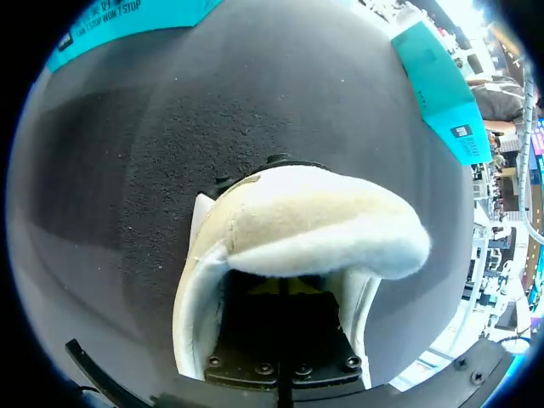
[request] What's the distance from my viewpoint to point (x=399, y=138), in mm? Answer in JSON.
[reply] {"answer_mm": 206}
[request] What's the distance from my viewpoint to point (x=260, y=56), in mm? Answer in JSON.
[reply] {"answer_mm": 136}
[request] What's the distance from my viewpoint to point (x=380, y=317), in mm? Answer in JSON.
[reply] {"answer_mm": 189}
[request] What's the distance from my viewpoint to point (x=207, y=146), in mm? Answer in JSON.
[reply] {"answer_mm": 122}
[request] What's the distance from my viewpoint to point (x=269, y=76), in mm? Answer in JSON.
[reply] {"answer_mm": 139}
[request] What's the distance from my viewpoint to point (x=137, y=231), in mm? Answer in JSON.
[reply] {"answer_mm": 101}
